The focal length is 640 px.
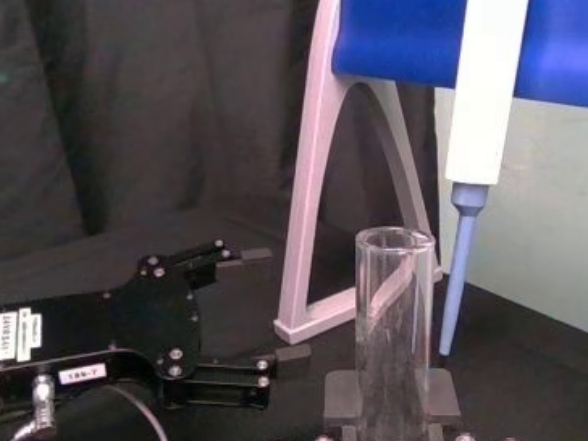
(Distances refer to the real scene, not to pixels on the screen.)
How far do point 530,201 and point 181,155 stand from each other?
47.5 cm

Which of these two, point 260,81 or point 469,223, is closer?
point 469,223

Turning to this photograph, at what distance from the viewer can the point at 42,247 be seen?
28.78 inches

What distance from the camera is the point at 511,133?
2.795 feet

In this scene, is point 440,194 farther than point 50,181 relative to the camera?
Yes

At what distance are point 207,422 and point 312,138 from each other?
0.21 m

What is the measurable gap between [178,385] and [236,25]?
547mm

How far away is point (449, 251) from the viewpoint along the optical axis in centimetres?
97.2

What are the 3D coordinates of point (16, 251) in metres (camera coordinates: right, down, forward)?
(-0.302, 0.033, 0.719)

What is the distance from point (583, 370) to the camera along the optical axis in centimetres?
43.6

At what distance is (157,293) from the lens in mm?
349

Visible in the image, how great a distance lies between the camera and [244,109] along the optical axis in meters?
0.80

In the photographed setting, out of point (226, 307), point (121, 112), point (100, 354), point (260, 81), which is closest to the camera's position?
point (100, 354)

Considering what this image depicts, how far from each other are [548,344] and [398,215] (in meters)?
0.48

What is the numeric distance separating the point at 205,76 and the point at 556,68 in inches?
20.89

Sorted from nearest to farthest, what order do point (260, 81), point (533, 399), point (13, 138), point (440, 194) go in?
point (533, 399) → point (13, 138) → point (260, 81) → point (440, 194)

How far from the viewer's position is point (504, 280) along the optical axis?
948mm

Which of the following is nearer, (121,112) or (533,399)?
(533,399)

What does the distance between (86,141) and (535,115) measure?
0.56 m

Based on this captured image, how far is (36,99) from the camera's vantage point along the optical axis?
2.231ft

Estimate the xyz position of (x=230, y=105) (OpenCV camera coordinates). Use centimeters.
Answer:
(-7.8, -14.3, 79.5)

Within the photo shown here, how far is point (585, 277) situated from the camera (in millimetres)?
826

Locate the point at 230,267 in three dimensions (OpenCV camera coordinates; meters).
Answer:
(-0.037, 0.027, 0.381)
